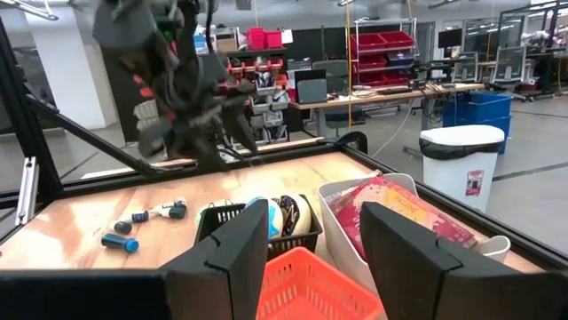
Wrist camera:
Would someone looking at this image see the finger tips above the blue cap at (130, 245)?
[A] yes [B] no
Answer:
A
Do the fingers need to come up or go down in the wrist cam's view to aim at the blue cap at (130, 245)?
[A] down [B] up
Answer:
A
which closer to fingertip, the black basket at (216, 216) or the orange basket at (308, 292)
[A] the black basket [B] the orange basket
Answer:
B
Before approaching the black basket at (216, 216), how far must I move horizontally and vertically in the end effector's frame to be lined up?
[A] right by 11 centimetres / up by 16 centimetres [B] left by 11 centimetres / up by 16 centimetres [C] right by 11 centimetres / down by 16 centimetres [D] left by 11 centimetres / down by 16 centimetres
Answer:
D
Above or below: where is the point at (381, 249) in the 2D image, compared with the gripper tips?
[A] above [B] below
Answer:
B
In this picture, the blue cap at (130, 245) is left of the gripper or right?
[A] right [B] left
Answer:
B
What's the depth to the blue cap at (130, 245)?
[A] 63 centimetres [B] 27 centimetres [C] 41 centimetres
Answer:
C
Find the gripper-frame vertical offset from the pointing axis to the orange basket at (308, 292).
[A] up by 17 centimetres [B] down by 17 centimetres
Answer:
B
